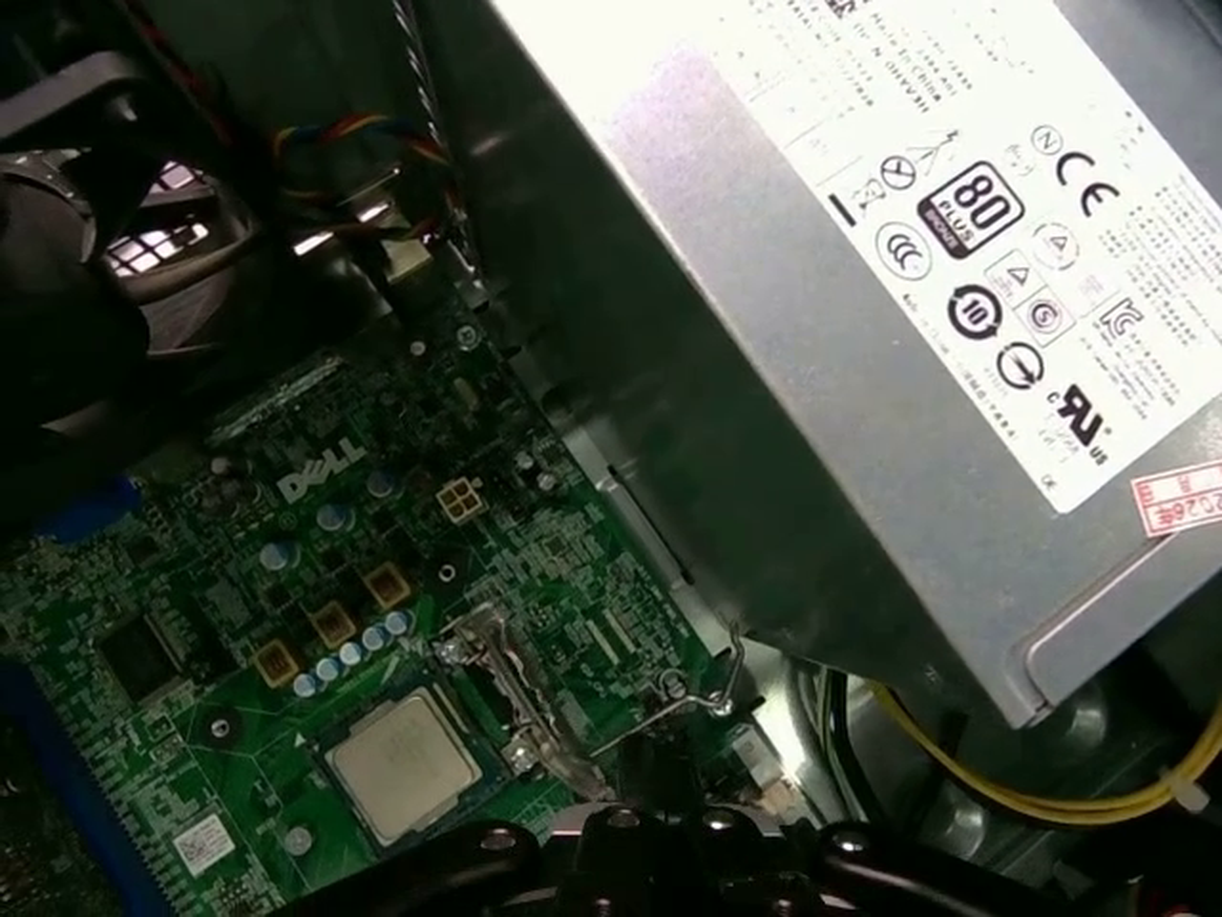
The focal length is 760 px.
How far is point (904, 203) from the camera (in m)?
0.09
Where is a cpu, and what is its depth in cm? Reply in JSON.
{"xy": [403, 767], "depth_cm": 20.5}
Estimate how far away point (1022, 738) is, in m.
0.23
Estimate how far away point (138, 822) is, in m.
0.20
